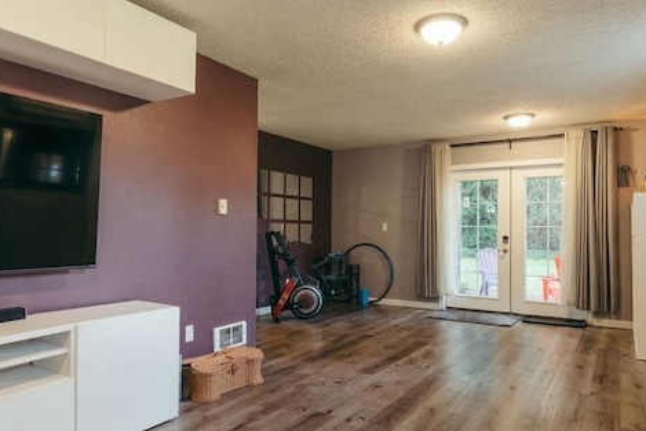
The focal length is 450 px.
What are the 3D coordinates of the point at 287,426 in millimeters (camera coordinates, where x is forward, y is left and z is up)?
(2483, 198, -1173)

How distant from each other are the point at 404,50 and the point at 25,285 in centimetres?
282

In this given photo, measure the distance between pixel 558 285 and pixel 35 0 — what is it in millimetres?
5831

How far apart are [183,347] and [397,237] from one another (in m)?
4.16

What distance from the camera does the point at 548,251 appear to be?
5.70 meters

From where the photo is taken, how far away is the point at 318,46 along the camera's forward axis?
3.26m

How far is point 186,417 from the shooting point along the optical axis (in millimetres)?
2608

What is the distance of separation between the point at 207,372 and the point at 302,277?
3.07 m

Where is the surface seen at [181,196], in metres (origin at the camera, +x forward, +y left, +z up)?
(3.22, 1.00, 0.13)

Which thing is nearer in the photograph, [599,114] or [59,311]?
[59,311]

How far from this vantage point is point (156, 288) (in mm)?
3050

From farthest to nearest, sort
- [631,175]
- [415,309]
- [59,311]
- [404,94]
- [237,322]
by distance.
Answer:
1. [415,309]
2. [631,175]
3. [404,94]
4. [237,322]
5. [59,311]

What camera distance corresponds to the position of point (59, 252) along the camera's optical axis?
2.46 m

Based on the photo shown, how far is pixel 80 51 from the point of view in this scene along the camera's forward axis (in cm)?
227

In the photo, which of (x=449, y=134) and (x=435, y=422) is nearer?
(x=435, y=422)

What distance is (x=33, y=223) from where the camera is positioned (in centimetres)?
236

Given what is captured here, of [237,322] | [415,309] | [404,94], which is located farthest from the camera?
[415,309]

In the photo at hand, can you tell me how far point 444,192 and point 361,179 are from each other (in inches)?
55.0

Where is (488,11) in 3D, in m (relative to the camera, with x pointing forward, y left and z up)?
(2.71, -0.99, 1.22)

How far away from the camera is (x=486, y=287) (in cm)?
612

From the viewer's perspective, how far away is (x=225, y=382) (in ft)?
9.70

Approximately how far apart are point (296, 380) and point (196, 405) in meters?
0.75

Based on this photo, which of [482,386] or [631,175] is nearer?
[482,386]
